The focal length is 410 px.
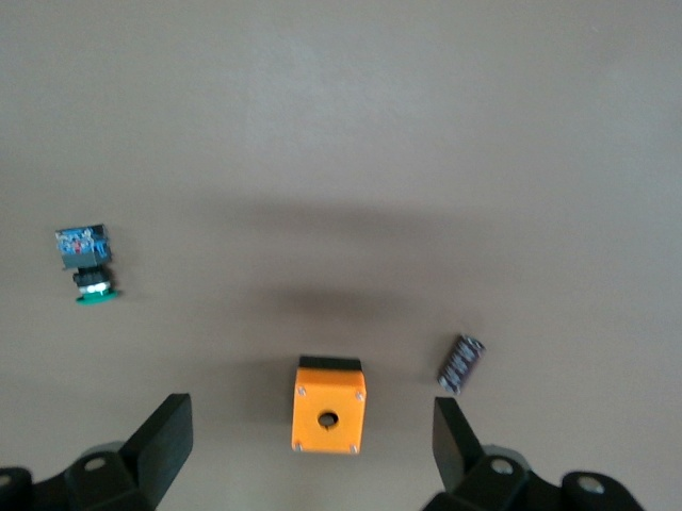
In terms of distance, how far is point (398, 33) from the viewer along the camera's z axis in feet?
1.277

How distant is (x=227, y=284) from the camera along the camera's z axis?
0.448 metres

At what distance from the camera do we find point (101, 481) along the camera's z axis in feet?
0.331

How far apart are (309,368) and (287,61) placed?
0.316m

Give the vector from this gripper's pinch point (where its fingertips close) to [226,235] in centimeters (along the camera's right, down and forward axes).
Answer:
(-11.3, -8.2, 27.0)

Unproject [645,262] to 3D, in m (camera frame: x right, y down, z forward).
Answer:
(0.339, 0.006, 0.459)

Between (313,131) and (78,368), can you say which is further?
(78,368)

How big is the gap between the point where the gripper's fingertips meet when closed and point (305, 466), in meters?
0.406

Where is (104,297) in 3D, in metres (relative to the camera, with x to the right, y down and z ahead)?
(-0.244, 0.041, 0.419)

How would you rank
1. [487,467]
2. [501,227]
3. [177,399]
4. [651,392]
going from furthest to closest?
[651,392] > [501,227] > [177,399] > [487,467]

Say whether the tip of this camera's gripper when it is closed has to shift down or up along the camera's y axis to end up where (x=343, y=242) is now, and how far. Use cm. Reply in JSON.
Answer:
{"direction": "up", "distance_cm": 7.6}

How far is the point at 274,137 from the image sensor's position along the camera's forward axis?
1.346 feet

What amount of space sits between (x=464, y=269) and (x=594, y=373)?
0.215m

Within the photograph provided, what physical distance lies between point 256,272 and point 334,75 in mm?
216

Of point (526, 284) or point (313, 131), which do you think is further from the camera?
point (526, 284)

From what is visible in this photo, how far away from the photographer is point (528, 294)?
0.464m

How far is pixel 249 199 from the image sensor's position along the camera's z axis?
1.395 ft

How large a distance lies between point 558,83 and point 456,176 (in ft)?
0.437

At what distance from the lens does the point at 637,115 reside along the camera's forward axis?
41.7 centimetres

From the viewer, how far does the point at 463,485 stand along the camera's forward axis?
0.327 ft

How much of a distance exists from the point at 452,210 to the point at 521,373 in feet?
0.718

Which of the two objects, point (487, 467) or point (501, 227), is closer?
point (487, 467)

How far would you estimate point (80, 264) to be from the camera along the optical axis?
0.408 m

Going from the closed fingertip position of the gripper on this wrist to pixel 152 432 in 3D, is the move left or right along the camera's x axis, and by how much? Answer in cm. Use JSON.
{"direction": "left", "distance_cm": 4.6}

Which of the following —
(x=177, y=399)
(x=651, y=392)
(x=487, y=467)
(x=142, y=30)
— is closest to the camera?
(x=487, y=467)

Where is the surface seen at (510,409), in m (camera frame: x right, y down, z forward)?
(0.205, 0.187, 0.502)

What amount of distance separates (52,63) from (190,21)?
5.37 inches
